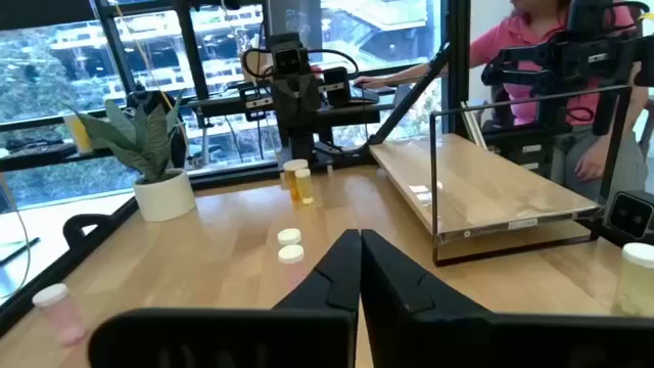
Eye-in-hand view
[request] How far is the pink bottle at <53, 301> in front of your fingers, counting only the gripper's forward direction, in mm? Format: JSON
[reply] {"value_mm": 167}
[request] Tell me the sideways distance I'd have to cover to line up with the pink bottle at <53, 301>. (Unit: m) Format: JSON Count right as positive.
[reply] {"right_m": -0.283}
